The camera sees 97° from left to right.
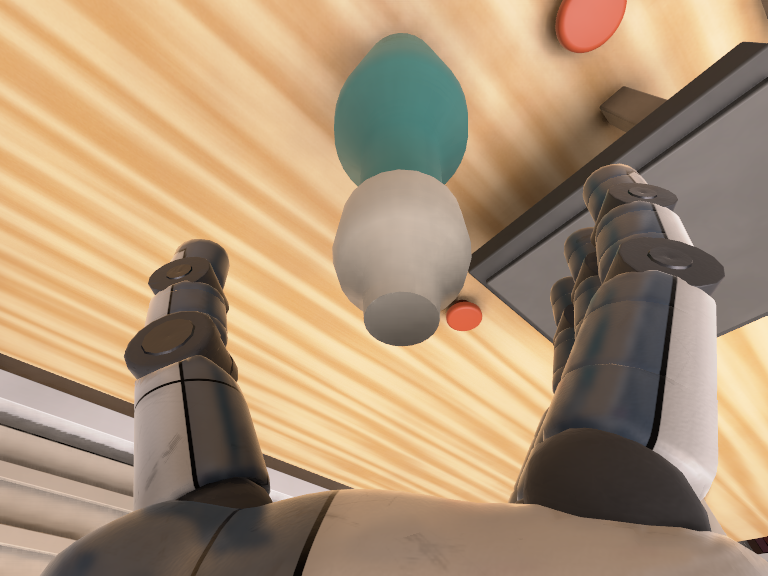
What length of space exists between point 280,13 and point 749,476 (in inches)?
44.12

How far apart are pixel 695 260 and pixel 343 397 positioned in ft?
1.844

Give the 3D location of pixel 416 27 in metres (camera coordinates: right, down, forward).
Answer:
(0.025, -0.201, 0.263)

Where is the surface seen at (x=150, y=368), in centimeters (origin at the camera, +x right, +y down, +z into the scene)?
(-5.6, 1.9, 8.1)

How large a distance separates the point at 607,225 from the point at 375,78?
101 millimetres

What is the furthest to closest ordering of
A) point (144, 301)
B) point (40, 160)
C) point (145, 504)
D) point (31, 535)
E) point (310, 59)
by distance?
point (31, 535), point (144, 301), point (40, 160), point (310, 59), point (145, 504)

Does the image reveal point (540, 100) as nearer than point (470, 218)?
Yes

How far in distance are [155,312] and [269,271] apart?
0.326 metres

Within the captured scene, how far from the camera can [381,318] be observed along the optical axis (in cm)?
6.3

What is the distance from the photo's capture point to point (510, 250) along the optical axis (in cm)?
25.7

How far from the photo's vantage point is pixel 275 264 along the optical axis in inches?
16.10

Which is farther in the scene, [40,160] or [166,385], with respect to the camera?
[40,160]

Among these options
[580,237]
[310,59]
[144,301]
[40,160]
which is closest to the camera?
[580,237]

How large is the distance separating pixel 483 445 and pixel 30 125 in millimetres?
779

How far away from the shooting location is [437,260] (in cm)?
6.6

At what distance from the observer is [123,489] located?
726mm

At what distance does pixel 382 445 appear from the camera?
0.678m

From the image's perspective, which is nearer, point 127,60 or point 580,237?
point 580,237

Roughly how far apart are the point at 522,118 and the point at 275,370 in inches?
18.55

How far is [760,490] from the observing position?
0.743m

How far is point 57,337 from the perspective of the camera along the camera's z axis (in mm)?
508

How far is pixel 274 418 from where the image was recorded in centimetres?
62.9

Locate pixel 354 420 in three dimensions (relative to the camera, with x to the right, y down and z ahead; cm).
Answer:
(-5.4, 24.3, 62.4)
